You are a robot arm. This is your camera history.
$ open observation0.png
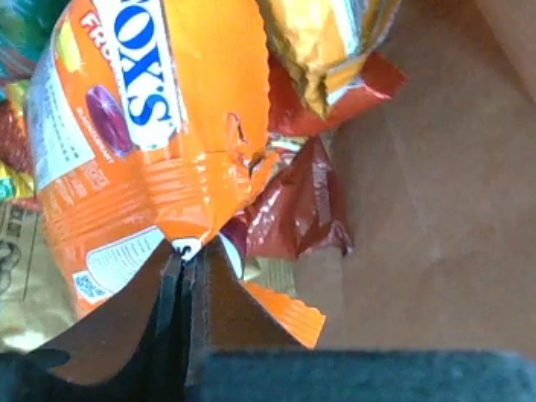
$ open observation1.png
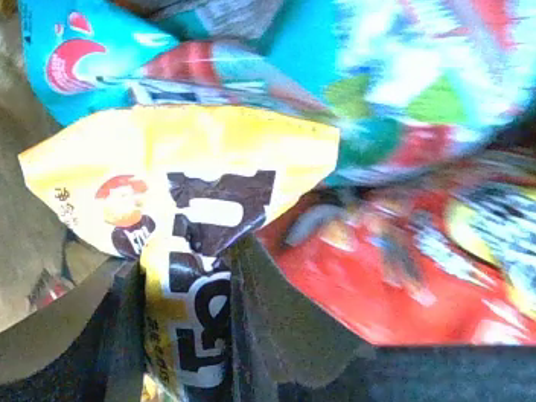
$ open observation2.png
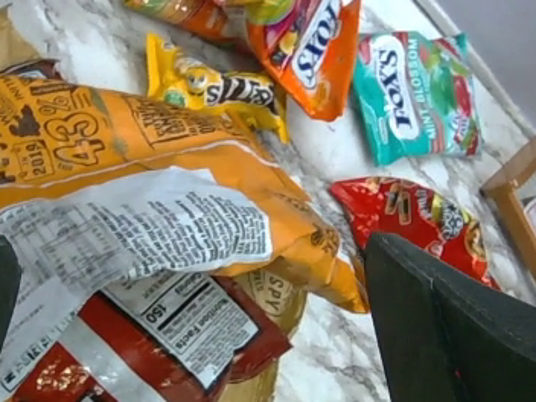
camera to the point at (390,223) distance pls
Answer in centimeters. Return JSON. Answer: {"answer_cm": 48.3}
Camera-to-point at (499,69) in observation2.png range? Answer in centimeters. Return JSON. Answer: {"answer_cm": 71.7}
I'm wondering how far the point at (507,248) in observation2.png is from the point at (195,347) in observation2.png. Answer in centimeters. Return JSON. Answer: {"answer_cm": 44.7}
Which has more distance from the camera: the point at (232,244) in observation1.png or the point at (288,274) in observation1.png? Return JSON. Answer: {"answer": "point at (288,274) in observation1.png"}
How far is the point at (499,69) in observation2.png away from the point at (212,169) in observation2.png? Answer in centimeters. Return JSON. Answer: {"answer_cm": 55.0}
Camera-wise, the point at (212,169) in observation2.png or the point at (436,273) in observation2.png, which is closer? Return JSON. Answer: {"answer": "point at (436,273) in observation2.png"}
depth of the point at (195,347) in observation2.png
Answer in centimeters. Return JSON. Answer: {"answer_cm": 28.6}
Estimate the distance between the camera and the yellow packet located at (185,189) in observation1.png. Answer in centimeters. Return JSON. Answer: {"answer_cm": 11.5}
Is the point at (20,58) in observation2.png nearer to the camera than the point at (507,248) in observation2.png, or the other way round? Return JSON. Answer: {"answer": "point at (20,58) in observation2.png"}
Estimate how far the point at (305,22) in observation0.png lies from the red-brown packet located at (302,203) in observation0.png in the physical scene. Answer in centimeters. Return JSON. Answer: {"answer_cm": 12.3}
